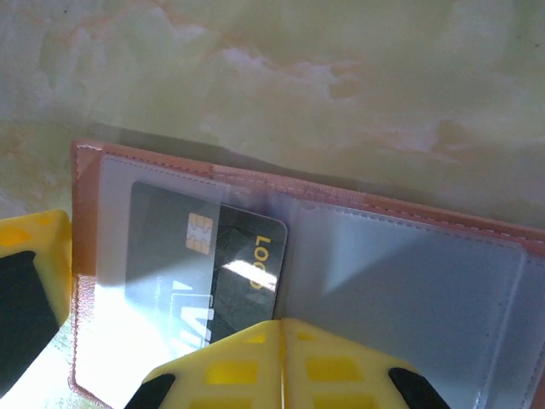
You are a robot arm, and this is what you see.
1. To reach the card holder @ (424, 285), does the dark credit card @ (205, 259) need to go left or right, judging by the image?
Right.
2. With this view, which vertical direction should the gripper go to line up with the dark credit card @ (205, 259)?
Up.
